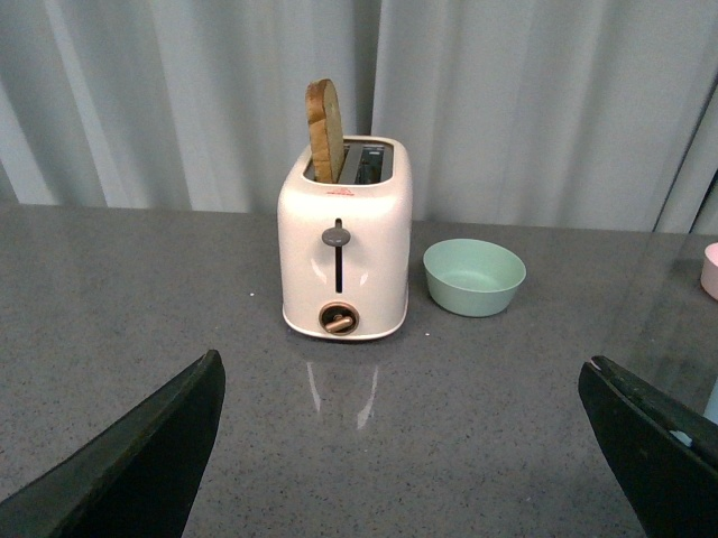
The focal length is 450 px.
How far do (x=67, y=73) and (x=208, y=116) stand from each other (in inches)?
7.84

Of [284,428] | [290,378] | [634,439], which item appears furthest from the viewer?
[290,378]

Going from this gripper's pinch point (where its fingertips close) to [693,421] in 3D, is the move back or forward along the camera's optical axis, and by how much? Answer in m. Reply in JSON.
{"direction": "back", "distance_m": 0.026}

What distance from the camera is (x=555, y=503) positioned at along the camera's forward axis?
32.4 centimetres

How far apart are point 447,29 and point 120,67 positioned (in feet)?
1.556

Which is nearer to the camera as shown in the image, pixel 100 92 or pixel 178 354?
pixel 178 354

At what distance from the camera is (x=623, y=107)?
62.1 cm

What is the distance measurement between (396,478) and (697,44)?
644mm

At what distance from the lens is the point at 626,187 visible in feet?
2.244

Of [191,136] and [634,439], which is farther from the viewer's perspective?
[191,136]

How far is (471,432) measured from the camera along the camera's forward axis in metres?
0.380

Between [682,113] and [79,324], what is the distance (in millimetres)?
819

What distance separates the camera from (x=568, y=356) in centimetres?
46.2

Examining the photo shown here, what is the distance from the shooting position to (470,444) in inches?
14.51

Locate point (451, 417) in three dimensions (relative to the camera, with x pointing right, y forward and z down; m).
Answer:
(0.082, 0.393, 0.125)

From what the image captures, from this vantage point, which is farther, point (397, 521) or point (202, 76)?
point (202, 76)

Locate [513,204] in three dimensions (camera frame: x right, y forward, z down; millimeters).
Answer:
(251, 723, -115)

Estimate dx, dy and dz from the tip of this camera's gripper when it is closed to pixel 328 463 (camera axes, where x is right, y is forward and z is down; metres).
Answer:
(-0.033, 0.251, 0.127)

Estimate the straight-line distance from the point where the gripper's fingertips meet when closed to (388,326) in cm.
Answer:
35.8

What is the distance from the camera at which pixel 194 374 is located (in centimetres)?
8.8

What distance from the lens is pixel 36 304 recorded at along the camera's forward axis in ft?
1.754

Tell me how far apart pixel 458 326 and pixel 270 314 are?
0.214m

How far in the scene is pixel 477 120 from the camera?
65.2cm

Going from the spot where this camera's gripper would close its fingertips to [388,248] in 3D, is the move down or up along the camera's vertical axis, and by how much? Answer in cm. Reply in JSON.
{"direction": "up", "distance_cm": 4.6}

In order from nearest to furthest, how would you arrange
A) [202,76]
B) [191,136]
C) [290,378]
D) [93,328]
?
1. [290,378]
2. [93,328]
3. [202,76]
4. [191,136]

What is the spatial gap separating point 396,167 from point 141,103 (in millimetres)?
464

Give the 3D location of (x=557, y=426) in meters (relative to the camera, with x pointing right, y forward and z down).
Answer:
(0.172, 0.385, 0.131)
